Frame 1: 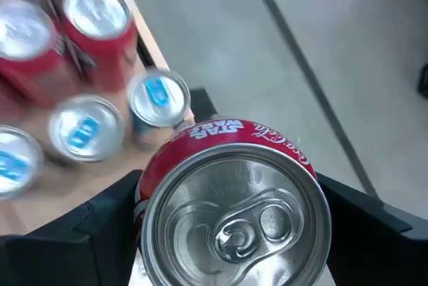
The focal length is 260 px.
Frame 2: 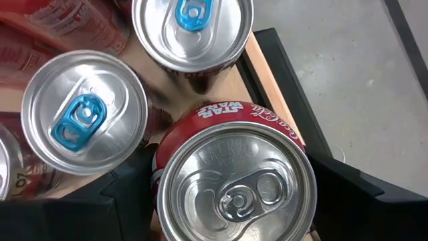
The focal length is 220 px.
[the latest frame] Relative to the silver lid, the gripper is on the right.
